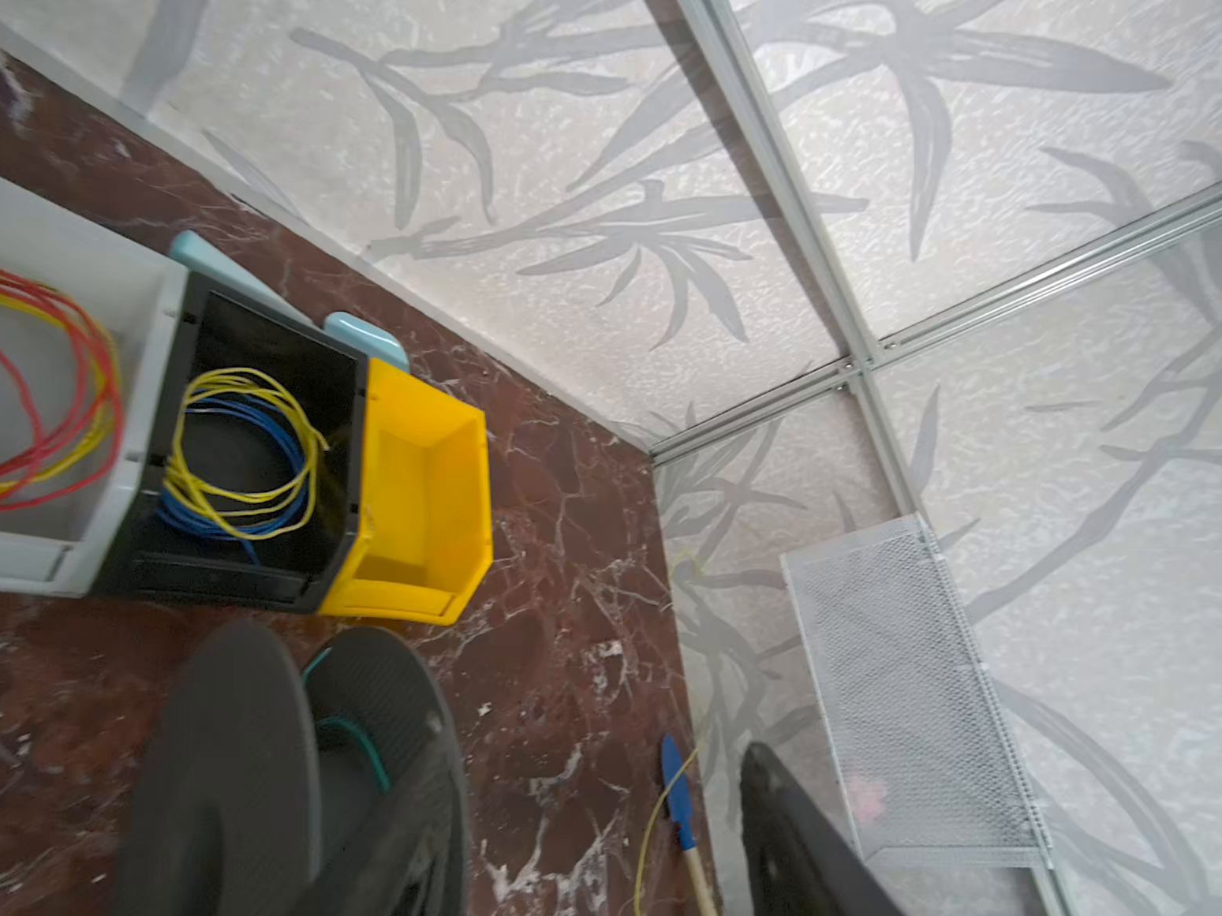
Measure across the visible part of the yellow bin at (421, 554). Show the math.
Actual size ≈ 18.8 cm
Edge pixels: (398, 618), (444, 393)
Size in pixels = √((444 - 398)² + (618 - 393)²) = 230 px
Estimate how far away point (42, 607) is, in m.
0.28
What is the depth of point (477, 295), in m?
0.66
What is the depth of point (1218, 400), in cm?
60.1
